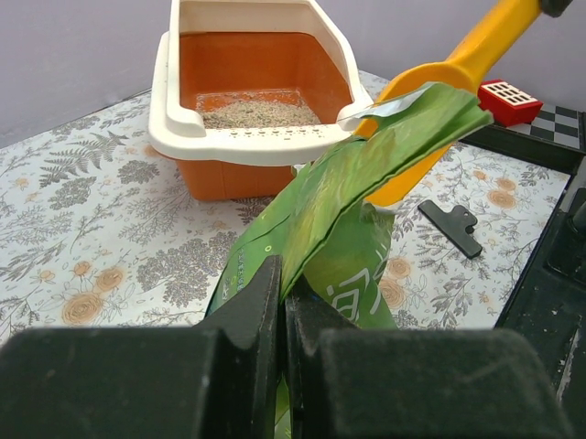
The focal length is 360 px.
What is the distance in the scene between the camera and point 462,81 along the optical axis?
21.9 centimetres

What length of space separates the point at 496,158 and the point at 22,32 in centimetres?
77.6

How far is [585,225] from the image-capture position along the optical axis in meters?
0.456

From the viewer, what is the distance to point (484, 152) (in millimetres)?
602

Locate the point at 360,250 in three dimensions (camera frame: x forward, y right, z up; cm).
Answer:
(17.6, 3.6, -1.3)

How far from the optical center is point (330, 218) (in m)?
0.106

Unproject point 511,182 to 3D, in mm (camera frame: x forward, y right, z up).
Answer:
(548, 347, 62)

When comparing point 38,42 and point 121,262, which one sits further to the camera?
point 38,42

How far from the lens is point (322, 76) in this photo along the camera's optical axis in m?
0.580

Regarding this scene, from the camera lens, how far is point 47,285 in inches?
15.42

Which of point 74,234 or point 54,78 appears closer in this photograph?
point 74,234

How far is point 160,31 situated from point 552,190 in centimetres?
75.6

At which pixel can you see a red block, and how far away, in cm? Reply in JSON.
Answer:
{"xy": [506, 99], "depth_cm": 58.7}

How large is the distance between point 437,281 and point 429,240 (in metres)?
0.063

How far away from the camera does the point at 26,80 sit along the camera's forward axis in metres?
0.575

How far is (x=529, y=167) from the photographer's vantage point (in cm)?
57.7

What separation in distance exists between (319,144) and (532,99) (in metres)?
0.435

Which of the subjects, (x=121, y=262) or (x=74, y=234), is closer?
(x=121, y=262)
